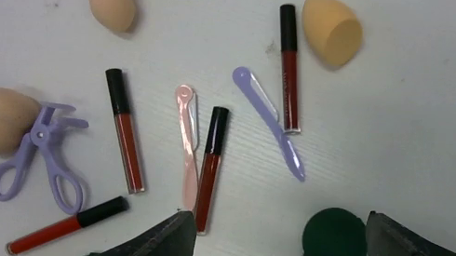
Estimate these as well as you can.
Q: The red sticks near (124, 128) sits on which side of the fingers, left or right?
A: I'd say left.
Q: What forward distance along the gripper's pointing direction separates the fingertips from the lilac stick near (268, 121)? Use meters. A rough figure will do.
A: The lilac stick near (268, 121) is 0.14 meters ahead.
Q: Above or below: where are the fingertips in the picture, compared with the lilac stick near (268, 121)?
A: The fingertips appear below the lilac stick near (268, 121) in the picture.
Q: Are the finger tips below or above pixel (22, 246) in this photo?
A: In the photo, the finger tips are above pixel (22, 246).
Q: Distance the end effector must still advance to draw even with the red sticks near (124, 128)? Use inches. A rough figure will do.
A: About 5 inches, forward only.
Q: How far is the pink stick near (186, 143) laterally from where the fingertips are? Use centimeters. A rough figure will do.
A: That's 8 centimeters to the left.
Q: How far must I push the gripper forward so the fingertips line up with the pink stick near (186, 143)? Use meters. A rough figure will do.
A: Something like 0.13 meters.
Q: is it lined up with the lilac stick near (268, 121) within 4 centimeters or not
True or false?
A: False.
